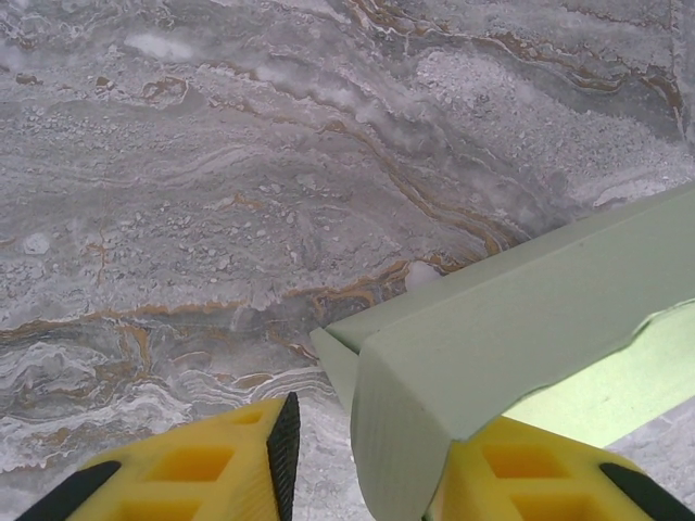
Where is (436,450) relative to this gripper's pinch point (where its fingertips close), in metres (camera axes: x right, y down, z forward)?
(0.012, -0.004, -0.025)

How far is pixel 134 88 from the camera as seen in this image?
0.211 metres

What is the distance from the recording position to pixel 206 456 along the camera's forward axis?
0.235 feet

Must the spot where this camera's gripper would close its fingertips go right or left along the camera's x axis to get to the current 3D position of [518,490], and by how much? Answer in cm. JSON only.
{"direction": "right", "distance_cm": 2.1}

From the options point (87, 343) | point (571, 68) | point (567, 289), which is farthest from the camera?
point (571, 68)

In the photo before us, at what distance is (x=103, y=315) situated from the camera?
189mm

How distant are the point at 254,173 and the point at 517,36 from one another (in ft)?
0.578

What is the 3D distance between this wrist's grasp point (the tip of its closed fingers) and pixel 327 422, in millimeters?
108

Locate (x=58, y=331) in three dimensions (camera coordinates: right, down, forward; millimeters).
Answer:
(-129, 31, 185)

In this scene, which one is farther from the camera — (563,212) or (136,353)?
(563,212)

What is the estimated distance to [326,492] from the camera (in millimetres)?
187

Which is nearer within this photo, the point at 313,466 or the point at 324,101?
the point at 313,466

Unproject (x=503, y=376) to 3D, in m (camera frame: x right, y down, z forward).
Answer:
(0.025, 0.019, 0.071)

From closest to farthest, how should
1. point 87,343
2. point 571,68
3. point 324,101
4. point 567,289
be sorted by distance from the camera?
point 567,289
point 87,343
point 324,101
point 571,68

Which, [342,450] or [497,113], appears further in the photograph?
[497,113]

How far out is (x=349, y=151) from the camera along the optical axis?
221 millimetres

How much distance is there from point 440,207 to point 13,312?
0.203 meters

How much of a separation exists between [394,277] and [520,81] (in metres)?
0.139

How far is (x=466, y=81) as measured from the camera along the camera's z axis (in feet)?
0.785

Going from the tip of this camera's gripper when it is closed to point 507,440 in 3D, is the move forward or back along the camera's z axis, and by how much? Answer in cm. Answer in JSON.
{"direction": "back", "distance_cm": 2.3}

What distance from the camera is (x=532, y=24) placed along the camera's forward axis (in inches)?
9.99

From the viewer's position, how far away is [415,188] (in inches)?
8.74

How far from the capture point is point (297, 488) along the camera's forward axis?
0.186m

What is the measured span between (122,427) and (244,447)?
0.145 m

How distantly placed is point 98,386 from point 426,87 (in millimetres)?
219

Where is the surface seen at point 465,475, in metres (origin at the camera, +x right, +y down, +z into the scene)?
(0.016, 0.031, 0.061)

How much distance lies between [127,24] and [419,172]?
0.555 feet
